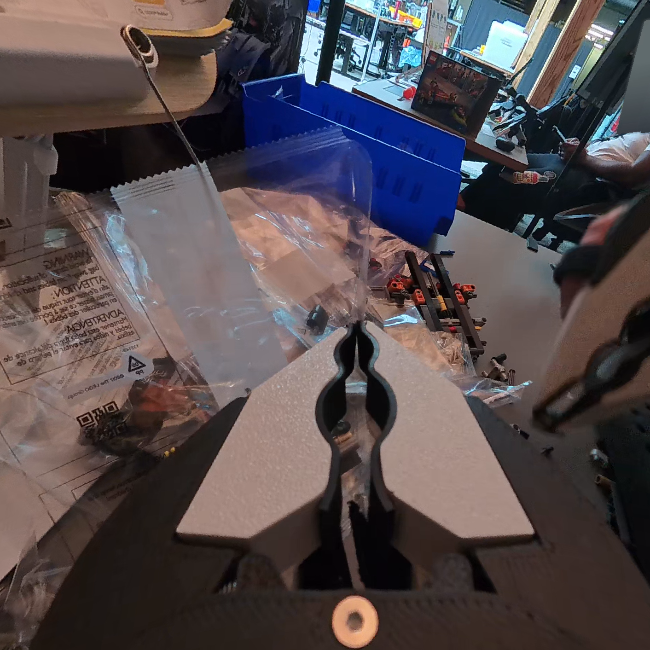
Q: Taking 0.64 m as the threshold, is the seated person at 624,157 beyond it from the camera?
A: Yes
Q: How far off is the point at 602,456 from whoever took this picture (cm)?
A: 27.8 cm
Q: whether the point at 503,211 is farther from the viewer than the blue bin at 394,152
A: Yes
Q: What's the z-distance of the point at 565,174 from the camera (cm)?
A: 151.3 cm
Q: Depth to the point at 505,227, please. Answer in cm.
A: 179.4 cm
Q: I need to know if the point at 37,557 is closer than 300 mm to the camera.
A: Yes
